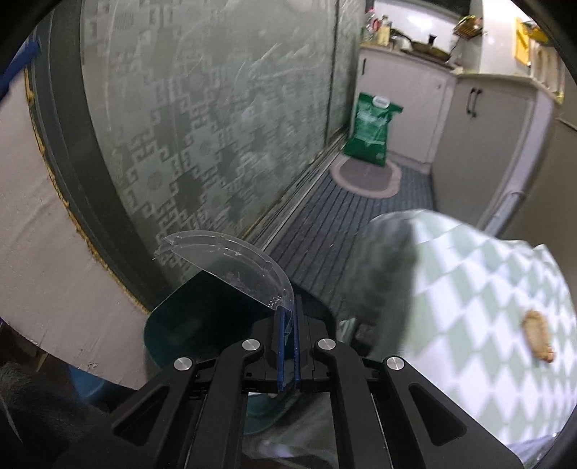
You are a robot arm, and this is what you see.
straight-line distance pixel <470, 210> to the green-checked tablecloth at <469, 289> (millimetres): 630
measured depth of the oval mat at <364, 177> (millimetres): 1079
the dark teal trash bin at <188, 321> farther than the green-checked tablecloth at <469, 289> by (millimetres): 214
foreground pick, the green sack at <371, 130> vs pixel <460, 363>: pixel <460, 363>
pixel <339, 157> distance from lens (millimetres): 1202
